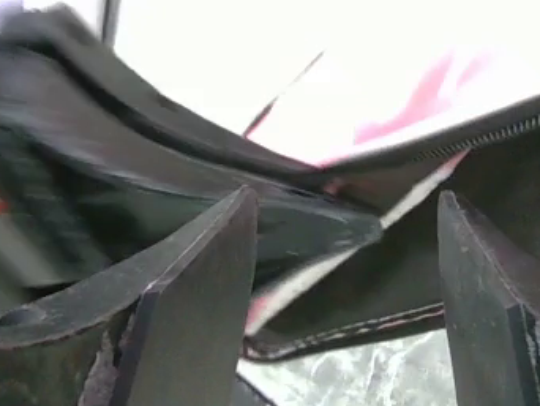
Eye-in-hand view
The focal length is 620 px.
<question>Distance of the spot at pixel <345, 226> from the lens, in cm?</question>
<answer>Approximately 20.1 centimetres.</answer>
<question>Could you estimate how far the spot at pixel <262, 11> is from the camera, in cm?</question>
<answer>About 37.0 centimetres from the camera.</answer>
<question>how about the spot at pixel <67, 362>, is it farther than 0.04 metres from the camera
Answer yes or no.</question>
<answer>yes</answer>
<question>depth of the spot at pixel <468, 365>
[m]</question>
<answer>Estimated at 0.104 metres.</answer>
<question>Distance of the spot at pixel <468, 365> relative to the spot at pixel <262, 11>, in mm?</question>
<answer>About 305 millimetres, straight-line.</answer>
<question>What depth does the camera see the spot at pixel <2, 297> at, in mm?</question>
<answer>Maybe 169 millimetres.</answer>
